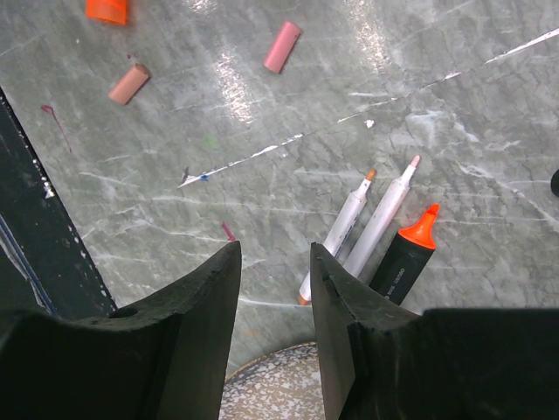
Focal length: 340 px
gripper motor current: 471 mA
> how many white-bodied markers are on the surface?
Two
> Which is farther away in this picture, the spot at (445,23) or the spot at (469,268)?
The spot at (469,268).
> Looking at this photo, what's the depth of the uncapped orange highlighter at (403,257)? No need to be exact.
Roughly 23 cm.
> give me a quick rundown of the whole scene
A scratched, stained grey surface fills most of the view, with black gripper fingers coming in from the bottom. Two white markers and a black and orange highlighter lie uncapped right of centre, while pinkish caps and an orange piece sit toward the top left. A dark strip runs along the left side, and a speckled rounded object is partly visible at the bottom.
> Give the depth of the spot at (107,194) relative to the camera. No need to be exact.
Roughly 28 cm.
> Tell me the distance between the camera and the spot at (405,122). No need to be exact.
Roughly 22 cm.
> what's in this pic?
A black gripper over a scuffed grey surface with uncapped white markers, a black highlighter with an orange tip, and some loose caps.
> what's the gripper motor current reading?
471 mA
